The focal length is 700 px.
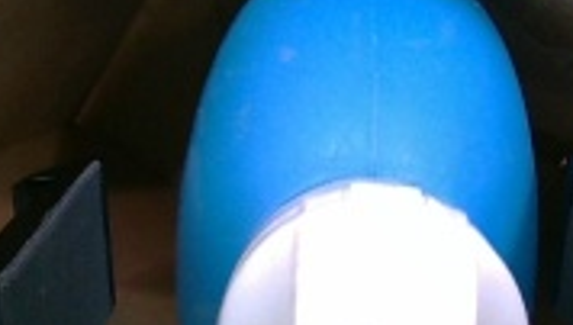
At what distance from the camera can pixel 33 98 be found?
0.186 meters

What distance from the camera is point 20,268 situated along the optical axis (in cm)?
7.2

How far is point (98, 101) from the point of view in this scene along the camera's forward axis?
26.0 cm

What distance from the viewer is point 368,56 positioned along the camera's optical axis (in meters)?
0.090

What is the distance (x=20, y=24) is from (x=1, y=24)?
0.45 inches

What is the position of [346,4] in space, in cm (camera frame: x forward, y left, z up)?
(9.5, -0.8, 2.1)

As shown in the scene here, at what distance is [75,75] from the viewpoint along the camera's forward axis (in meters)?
0.222

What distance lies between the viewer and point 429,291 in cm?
6.7

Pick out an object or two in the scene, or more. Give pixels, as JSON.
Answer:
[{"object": "bottle", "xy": [365, 107]}]

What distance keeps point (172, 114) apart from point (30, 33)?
11.0 cm

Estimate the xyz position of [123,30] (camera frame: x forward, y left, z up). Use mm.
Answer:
(248, 58, 47)

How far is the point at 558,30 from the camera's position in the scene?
98mm

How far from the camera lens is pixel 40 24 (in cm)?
15.5
